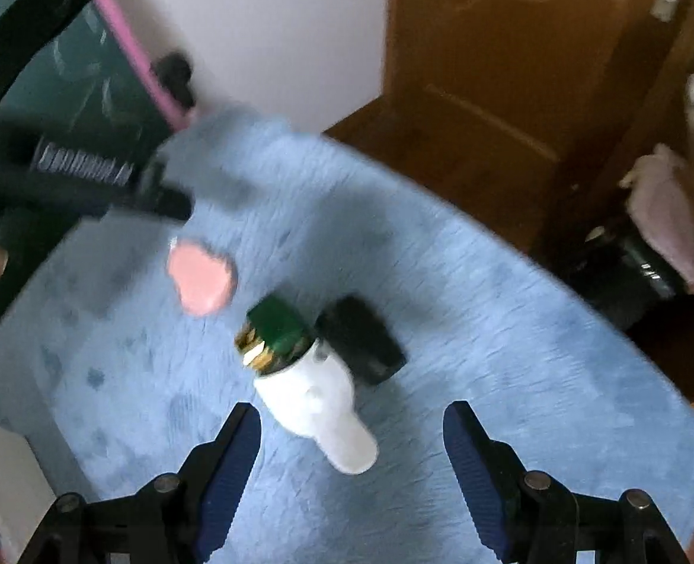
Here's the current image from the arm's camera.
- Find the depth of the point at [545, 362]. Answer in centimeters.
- 22.9 cm
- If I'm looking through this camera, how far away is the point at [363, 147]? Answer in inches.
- 50.1 in
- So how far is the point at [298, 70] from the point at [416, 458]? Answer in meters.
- 1.041 m
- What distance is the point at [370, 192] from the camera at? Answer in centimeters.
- 30.3 cm
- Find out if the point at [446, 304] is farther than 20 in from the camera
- nope
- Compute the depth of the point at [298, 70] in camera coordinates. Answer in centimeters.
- 93.1 cm
